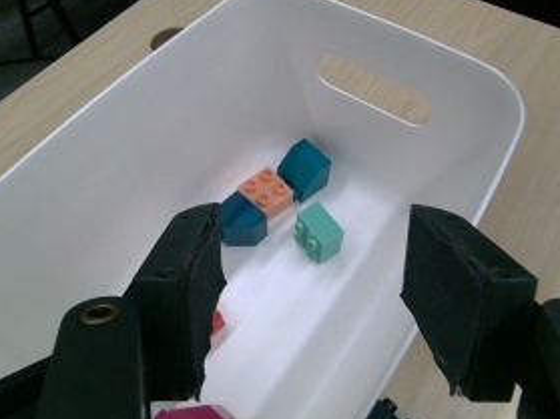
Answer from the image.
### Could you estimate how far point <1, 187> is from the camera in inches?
7.7

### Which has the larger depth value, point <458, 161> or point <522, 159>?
point <522, 159>

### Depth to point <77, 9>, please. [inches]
59.5

